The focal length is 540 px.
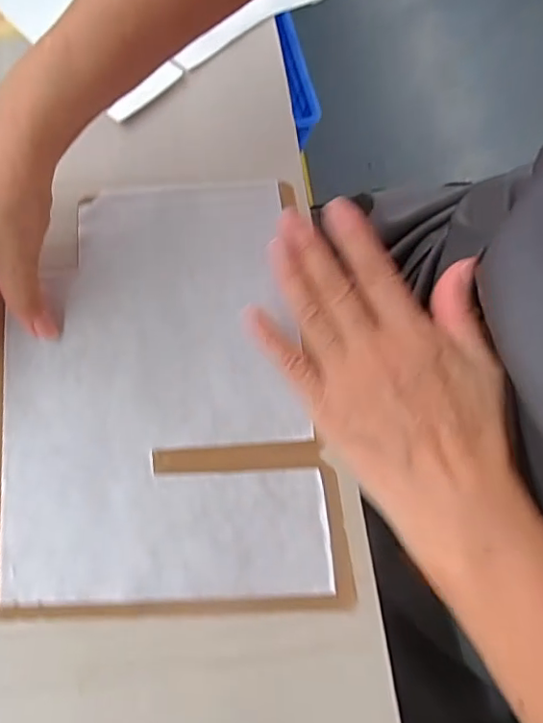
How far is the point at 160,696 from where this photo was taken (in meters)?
0.291

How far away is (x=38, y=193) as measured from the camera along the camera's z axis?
0.240 meters

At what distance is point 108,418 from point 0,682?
0.140 metres

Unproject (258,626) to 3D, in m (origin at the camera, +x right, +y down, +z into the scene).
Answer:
(-0.013, 0.131, 0.307)

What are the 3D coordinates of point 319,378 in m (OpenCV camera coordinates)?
(0.021, 0.005, 0.299)

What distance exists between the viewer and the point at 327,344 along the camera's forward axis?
29.8cm

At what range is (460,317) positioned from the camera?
301mm

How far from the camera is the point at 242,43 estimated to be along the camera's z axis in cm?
36.8

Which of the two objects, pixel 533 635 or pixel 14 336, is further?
pixel 14 336

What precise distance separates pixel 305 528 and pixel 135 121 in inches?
10.87

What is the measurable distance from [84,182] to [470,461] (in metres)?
0.266

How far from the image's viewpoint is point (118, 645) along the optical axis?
292 millimetres

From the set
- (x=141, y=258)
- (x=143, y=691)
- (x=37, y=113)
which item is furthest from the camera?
(x=141, y=258)

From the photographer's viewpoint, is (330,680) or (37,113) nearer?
(37,113)

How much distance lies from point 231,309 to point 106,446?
0.365 ft

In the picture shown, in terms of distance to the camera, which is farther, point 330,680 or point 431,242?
point 431,242

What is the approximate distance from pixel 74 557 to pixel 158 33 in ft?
0.909

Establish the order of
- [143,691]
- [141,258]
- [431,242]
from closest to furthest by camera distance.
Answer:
[143,691] < [141,258] < [431,242]

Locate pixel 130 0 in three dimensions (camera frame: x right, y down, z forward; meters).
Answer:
(-0.064, -0.167, 0.217)

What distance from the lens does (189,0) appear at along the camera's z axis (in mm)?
239

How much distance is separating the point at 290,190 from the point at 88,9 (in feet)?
0.565

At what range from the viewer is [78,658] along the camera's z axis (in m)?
0.288

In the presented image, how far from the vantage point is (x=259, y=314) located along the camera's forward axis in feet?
0.995
